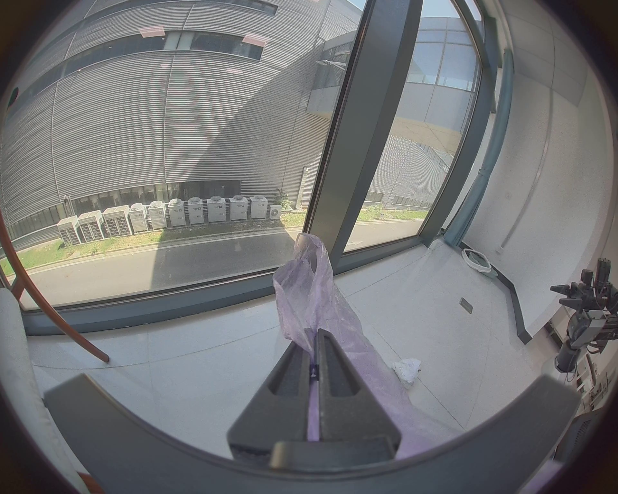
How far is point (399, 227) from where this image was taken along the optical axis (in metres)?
1.132

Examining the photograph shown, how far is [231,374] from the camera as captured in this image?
0.377 metres

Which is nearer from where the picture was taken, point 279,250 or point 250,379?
point 250,379

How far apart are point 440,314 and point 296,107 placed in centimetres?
114.5

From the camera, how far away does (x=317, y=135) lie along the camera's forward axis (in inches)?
17.51

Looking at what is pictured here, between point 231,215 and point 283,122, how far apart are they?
0.299m

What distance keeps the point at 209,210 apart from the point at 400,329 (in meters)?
0.848

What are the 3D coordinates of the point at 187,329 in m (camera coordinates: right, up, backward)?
(-0.393, -0.266, -0.435)

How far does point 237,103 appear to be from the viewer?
0.292 metres

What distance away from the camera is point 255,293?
57.8 centimetres

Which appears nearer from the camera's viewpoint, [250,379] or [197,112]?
[197,112]

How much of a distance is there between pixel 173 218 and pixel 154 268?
183mm

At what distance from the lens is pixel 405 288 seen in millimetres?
877

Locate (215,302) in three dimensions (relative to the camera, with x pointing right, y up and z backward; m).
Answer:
(-0.311, -0.185, -0.499)

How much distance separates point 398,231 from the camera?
1168 millimetres

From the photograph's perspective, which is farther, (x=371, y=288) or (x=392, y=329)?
(x=371, y=288)

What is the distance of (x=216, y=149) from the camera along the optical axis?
33.6 centimetres

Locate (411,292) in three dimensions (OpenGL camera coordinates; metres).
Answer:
(0.595, -0.261, -0.857)

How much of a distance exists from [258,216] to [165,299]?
1.399 ft

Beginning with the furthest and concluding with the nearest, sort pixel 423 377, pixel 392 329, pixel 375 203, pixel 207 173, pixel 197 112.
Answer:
1. pixel 375 203
2. pixel 392 329
3. pixel 423 377
4. pixel 207 173
5. pixel 197 112

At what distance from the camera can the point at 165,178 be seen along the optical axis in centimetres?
30.6

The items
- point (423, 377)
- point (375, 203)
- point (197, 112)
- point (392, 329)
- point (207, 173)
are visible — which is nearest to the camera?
point (197, 112)

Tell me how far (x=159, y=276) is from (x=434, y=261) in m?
1.802
